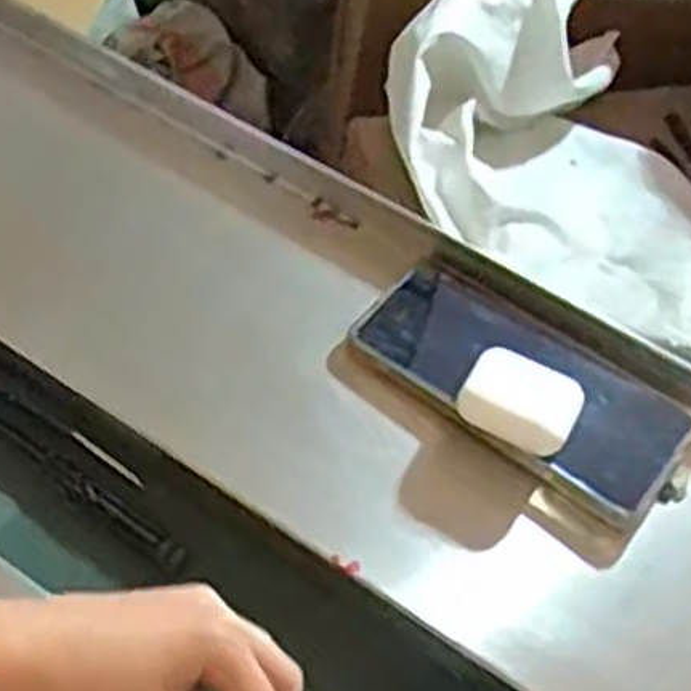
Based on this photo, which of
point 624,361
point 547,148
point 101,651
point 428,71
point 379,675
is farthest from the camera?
point 547,148

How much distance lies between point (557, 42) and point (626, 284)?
24.3 centimetres

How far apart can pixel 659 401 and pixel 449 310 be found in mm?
109

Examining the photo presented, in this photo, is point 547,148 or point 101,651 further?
point 547,148

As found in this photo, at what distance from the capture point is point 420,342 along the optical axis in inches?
21.56

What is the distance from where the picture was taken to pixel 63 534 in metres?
0.517

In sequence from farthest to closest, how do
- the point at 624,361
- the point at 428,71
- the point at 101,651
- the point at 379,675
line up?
the point at 428,71 > the point at 624,361 > the point at 379,675 > the point at 101,651

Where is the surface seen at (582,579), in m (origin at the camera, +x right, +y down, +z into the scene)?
(0.105, 0.104, 0.504)

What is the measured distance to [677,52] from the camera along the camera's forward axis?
1.346m

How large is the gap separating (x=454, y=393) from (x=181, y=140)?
229mm

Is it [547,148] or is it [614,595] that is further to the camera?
[547,148]

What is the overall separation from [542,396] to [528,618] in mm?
103

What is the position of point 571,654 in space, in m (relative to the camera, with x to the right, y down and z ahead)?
(0.097, 0.133, 0.488)

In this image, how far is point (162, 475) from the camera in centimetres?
52.5

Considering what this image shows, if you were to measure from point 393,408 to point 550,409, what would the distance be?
0.074 meters

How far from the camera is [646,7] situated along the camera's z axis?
4.508 ft

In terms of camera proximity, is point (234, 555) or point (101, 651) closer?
point (101, 651)

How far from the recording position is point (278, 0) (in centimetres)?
182.2

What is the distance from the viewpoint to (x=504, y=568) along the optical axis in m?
0.507

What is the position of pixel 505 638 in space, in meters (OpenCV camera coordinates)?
(0.069, 0.127, 0.489)

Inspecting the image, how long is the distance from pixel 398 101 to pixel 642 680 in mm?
695

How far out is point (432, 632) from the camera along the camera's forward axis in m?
0.486

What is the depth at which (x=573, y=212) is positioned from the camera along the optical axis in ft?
3.654
